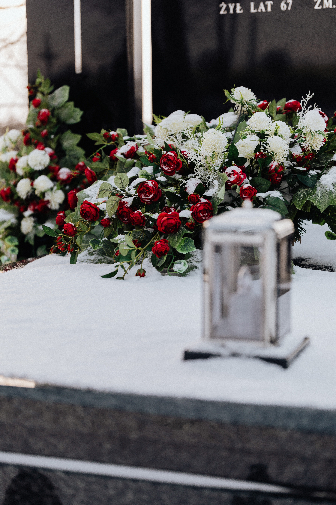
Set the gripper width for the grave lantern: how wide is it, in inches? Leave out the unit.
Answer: 5.1
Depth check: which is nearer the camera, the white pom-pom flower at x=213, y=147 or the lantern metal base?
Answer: lantern metal base
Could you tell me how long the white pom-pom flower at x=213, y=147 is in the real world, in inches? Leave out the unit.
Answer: 3.3
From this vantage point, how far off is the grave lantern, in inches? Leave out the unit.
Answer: 45.3
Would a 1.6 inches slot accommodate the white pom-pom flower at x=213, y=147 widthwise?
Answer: No.
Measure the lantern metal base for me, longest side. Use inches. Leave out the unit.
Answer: 7.5
